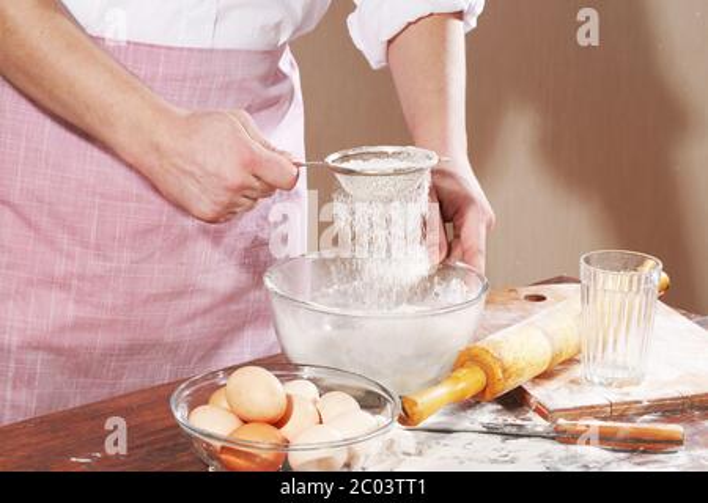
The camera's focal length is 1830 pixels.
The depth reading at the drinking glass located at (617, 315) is 1.72 m.
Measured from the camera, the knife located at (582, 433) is 1.59 m away.
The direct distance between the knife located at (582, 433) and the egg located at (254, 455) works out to 0.30 m.
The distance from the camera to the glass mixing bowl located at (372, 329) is 1.63 m.
